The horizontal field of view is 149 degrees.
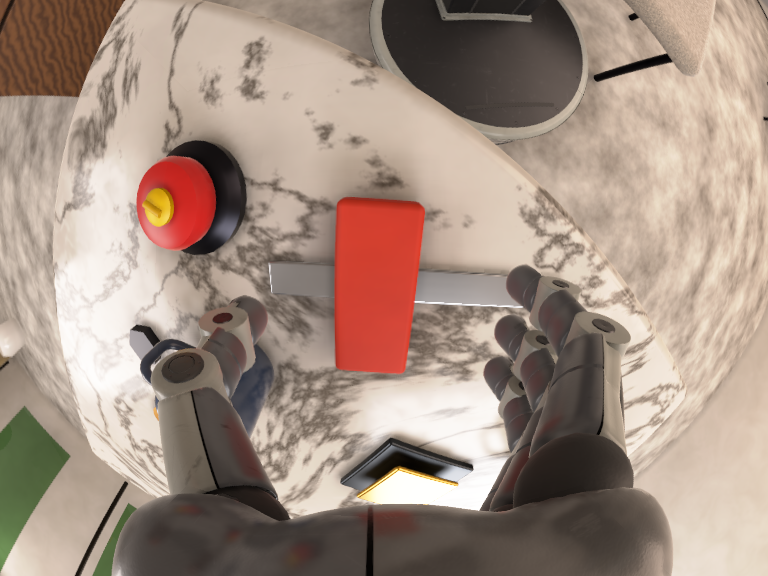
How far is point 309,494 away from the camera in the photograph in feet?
1.253

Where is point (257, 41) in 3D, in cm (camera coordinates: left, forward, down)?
(10.2, 15.9, -19.8)

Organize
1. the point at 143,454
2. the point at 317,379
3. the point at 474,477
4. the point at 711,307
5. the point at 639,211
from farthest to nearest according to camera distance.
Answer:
the point at 711,307, the point at 639,211, the point at 143,454, the point at 474,477, the point at 317,379

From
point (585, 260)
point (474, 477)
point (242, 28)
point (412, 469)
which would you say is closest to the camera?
point (242, 28)

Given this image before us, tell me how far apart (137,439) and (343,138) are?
0.630m

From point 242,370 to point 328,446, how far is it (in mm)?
263

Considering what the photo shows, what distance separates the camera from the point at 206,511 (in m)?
0.030

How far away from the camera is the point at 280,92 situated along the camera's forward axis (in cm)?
17.9

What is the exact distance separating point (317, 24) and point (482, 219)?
97.2 cm

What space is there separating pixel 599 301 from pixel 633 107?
1.181 m

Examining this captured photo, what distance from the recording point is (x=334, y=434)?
0.314 metres

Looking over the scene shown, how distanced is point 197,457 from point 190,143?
0.232 m

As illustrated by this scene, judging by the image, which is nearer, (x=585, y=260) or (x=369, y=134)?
(x=369, y=134)

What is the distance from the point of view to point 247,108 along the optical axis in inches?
7.19

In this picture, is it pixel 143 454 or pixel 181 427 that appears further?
pixel 143 454

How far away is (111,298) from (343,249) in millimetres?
317

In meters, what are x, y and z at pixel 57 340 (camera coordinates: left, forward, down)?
(2.574, 1.216, 0.414)

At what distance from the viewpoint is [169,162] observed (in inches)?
6.04

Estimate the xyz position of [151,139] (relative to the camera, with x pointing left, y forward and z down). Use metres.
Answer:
(0.217, 0.185, -0.138)

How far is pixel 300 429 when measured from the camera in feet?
1.025

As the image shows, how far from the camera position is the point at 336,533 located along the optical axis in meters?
0.025

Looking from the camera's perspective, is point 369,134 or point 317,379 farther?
point 317,379

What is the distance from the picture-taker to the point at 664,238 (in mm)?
911
